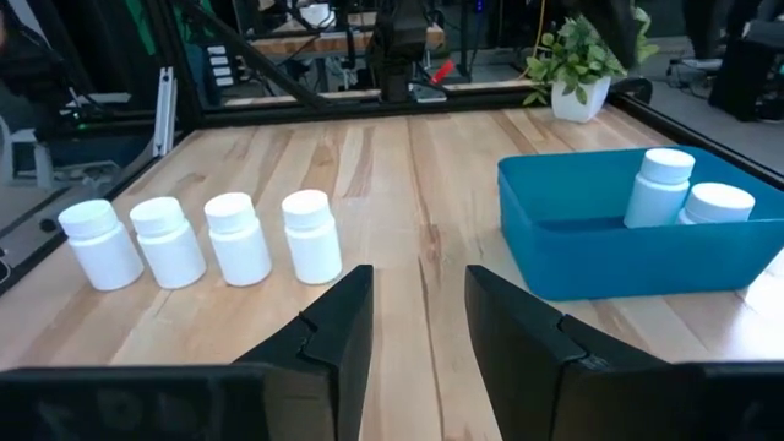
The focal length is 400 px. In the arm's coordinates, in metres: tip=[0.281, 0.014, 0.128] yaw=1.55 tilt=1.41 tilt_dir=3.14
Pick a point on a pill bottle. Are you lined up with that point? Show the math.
Pill bottle: at (99, 239)
Going straight down, the gripper lands: below the picture
Error right in the picture ≈ -0.257 m
Error up in the picture ≈ 0.183 m
Picture right, in the arm's axes = (cos(yaw), sin(yaw)) = (cos(1.55), sin(1.55)) = (0.021, 1.000)
Picture up, in the arm's axes = (-sin(yaw), cos(yaw)) = (-1.000, 0.021)
Move = error right × picture right + error up × picture up = -0.257 × (0.021, 1.000) + 0.183 × (-1.000, 0.021) = (-0.188, -0.253) m
New position = tip + move = (0.281, 0.014) + (-0.188, -0.253) = (0.093, -0.239) m
Distance to move = √((-0.188)² + (-0.253)²) = 0.315 m
Lined up (within 0.02 m)? 0.315 ≥ 0.02, so no
